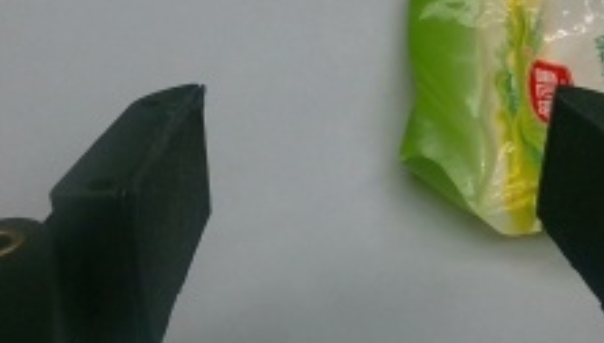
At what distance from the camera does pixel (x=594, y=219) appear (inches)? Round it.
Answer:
4in
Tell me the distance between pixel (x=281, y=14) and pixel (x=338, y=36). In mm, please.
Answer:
31mm
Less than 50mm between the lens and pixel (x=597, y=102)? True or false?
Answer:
False
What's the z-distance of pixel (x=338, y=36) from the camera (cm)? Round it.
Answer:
28cm
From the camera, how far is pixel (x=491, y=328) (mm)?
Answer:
190mm
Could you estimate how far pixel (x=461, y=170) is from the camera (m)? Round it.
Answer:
0.21m
